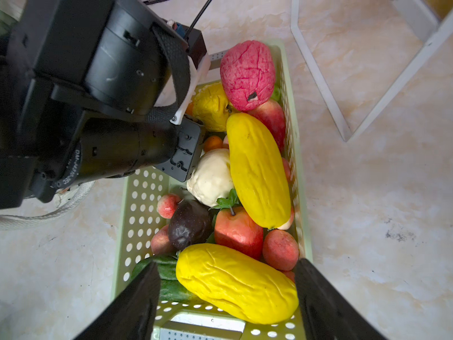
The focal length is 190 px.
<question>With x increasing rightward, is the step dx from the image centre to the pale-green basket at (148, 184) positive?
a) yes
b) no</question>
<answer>b</answer>
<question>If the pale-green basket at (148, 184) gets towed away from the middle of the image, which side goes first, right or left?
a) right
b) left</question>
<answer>b</answer>
